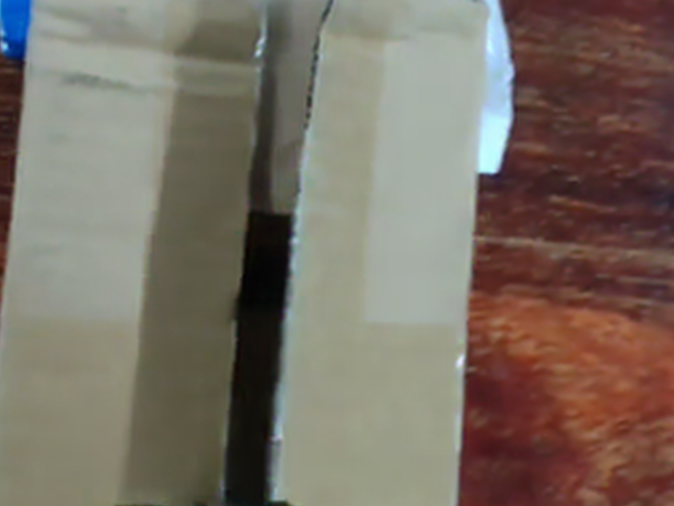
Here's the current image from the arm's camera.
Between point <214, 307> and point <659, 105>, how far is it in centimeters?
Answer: about 25.5 cm
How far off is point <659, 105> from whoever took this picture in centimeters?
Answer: about 46.2 cm
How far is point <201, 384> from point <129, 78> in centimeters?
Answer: about 7.1 cm
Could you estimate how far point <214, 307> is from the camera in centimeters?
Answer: about 26.4 cm
